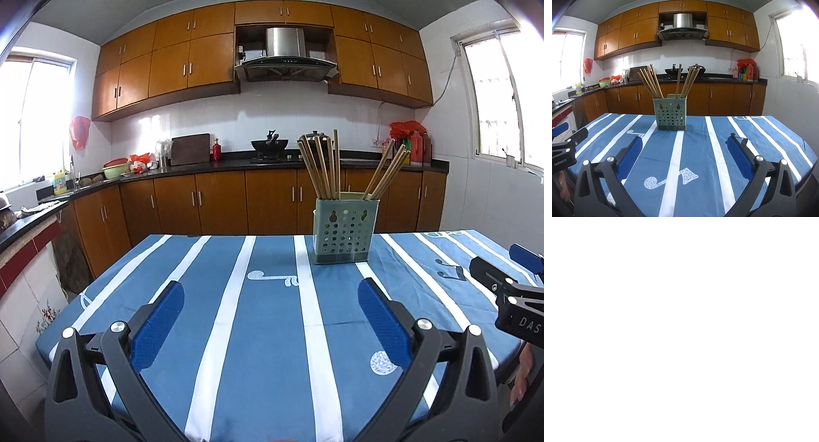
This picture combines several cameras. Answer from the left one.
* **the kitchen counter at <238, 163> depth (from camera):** 1551 mm
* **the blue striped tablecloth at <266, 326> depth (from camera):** 270 mm
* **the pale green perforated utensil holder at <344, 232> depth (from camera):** 407 mm
